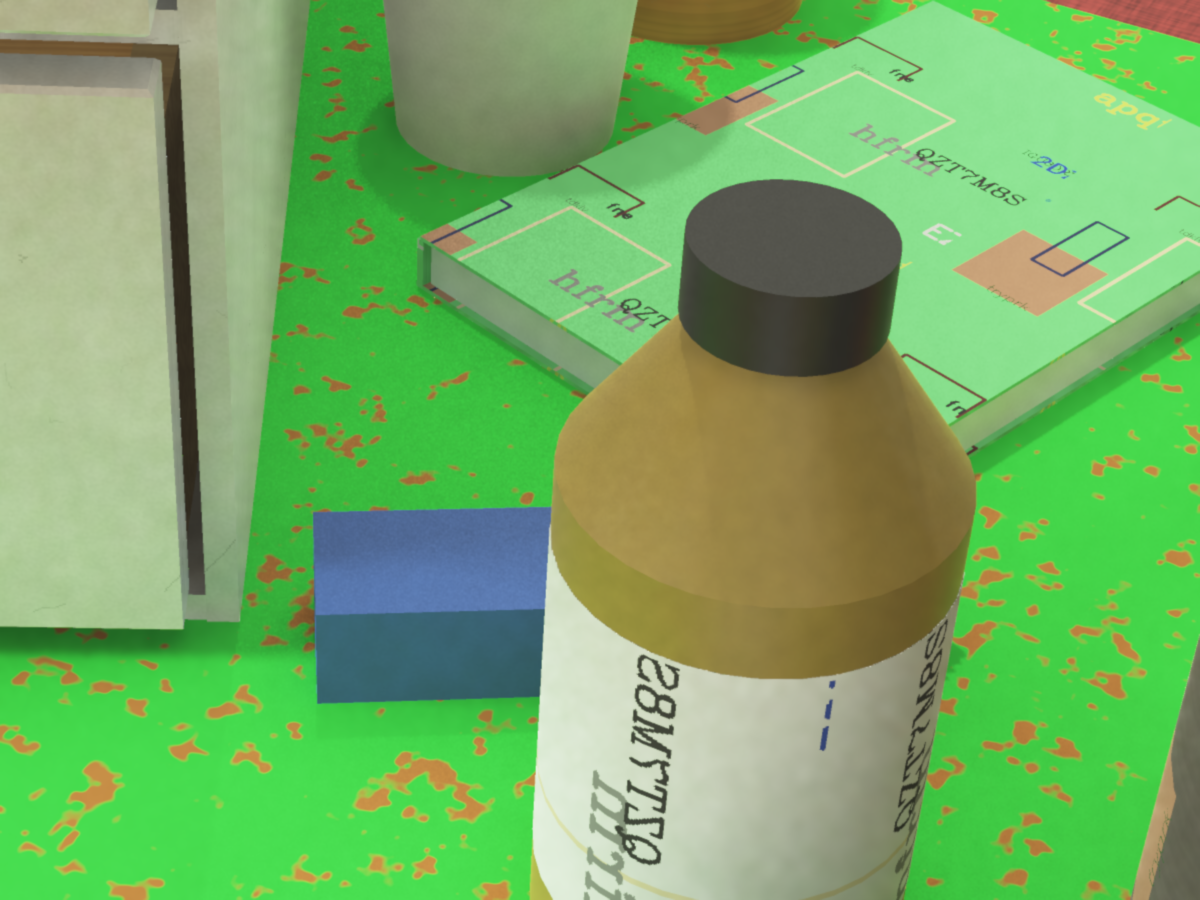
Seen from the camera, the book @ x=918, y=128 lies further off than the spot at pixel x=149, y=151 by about 21.0 cm.
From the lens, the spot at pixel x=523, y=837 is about 44.3 cm away.
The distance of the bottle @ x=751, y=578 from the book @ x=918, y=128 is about 28.7 cm.
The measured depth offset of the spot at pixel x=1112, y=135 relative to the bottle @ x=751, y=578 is 26.8 cm.
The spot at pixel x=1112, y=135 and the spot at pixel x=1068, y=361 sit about 9.2 cm from each other.
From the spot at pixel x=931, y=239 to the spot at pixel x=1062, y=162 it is 5.1 cm.
